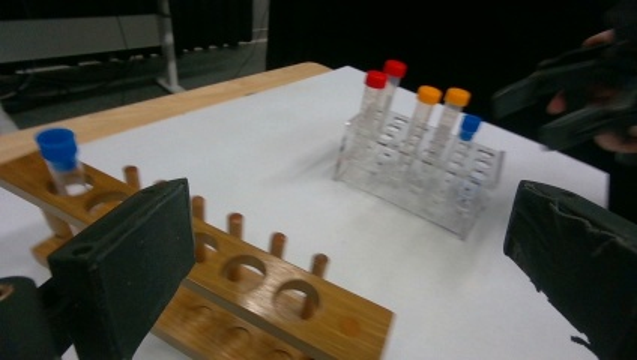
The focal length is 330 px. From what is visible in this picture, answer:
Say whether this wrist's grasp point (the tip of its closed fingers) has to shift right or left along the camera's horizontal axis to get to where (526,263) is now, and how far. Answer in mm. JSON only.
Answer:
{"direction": "right", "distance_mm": 41}

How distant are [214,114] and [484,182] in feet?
1.139

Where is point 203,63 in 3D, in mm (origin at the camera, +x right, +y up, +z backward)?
(-781, 796, -2209)

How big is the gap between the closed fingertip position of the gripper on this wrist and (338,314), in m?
0.067

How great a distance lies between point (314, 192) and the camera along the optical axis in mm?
355

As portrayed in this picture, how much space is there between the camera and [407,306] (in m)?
0.260

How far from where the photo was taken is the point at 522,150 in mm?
515

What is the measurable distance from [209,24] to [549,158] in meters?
2.385

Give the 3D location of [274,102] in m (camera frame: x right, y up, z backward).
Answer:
(-0.070, 0.123, -0.513)

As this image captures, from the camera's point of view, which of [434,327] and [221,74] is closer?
[434,327]

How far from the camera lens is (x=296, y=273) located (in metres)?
0.166

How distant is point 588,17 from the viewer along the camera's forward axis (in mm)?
738

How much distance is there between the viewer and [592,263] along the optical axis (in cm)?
6.3

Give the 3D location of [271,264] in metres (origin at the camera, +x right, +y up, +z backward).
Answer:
(-0.024, -0.043, -0.168)

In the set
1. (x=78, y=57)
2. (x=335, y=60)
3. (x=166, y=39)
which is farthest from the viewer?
(x=78, y=57)

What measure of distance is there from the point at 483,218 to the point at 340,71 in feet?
1.430

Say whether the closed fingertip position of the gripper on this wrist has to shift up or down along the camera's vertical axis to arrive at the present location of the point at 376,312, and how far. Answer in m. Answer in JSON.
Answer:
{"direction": "down", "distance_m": 0.056}

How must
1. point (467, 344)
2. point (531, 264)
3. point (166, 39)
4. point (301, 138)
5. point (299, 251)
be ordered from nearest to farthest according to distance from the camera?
1. point (531, 264)
2. point (467, 344)
3. point (299, 251)
4. point (301, 138)
5. point (166, 39)

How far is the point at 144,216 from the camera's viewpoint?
6.7 cm

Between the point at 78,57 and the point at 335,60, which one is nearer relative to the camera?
the point at 335,60

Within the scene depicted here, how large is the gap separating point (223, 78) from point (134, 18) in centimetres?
61.2

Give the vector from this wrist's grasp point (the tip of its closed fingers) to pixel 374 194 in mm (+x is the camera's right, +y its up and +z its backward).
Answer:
(53, -8, -249)

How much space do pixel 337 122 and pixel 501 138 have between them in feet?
0.908

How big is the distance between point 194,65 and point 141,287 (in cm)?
238.3

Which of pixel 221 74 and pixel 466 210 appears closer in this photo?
pixel 466 210

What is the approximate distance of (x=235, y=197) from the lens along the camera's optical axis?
329 mm

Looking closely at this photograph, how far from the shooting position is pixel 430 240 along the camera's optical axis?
324 millimetres
